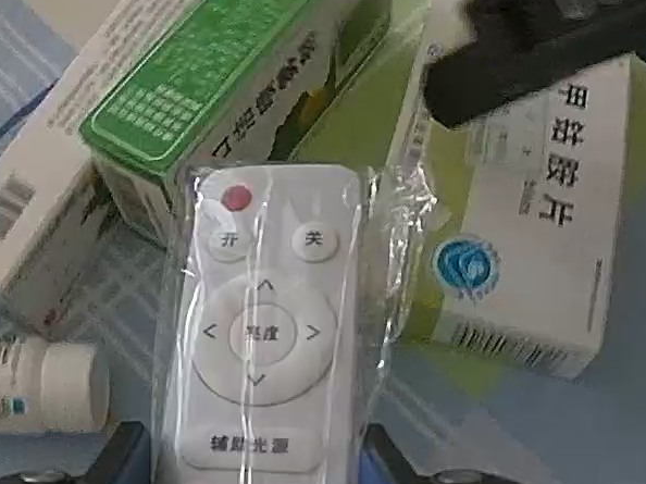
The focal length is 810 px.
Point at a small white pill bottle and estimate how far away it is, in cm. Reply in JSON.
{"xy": [16, 386], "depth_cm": 20.5}
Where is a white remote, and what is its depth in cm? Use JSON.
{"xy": [266, 335], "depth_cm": 15.3}
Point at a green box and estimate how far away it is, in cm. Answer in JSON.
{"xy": [250, 52], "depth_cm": 20.9}
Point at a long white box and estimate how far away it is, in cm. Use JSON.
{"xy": [44, 194], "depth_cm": 21.4}
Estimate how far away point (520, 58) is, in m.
0.149
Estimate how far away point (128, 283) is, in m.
0.241
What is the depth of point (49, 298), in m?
0.232
